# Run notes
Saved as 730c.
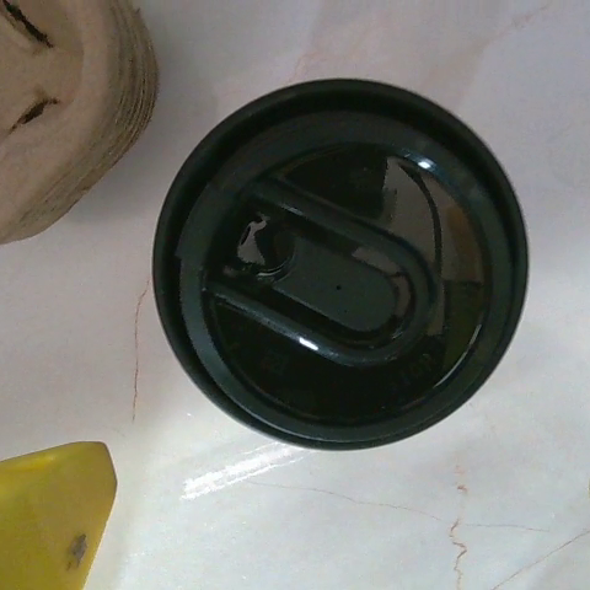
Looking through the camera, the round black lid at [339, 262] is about 10.0 centimeters away.
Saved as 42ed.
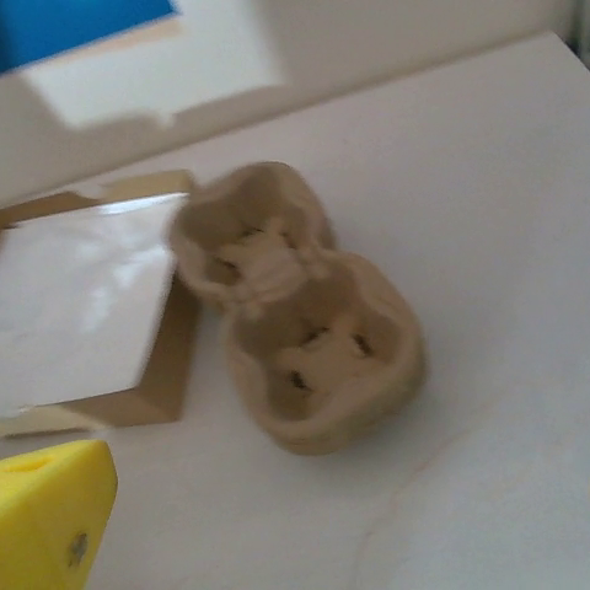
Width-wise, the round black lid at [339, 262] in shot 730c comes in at 8.4 centimeters.
